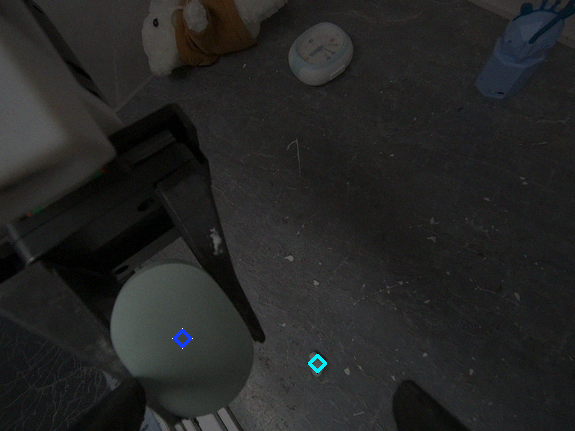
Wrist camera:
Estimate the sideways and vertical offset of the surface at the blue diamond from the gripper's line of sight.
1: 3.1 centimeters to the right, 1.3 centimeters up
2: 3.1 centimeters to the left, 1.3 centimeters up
2: 3.1 centimeters to the left, 1.3 centimeters up
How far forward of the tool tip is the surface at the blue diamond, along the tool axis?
1.1 centimeters
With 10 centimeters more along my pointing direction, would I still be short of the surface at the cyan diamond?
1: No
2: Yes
2: Yes
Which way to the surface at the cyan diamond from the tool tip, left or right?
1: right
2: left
1: right
